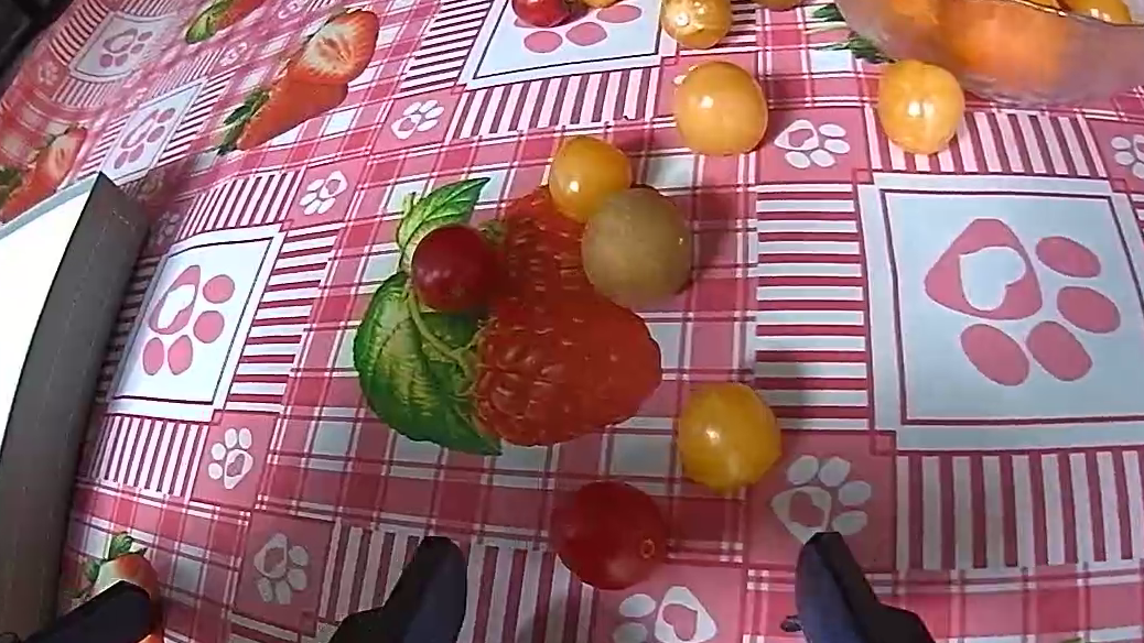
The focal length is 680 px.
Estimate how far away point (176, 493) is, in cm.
17.0
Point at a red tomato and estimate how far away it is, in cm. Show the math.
Location: (604, 530)
Edge pixels: (581, 487), (640, 583)
Apparent size = √((640 - 581)² + (583 - 487)²) = 113 px
Actual size ≈ 2.1 cm
Distance = focal length · actual size / apparent size = 680 · 2.1 / 113 = 12.6 cm
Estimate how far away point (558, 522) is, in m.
0.127
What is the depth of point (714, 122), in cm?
15.8
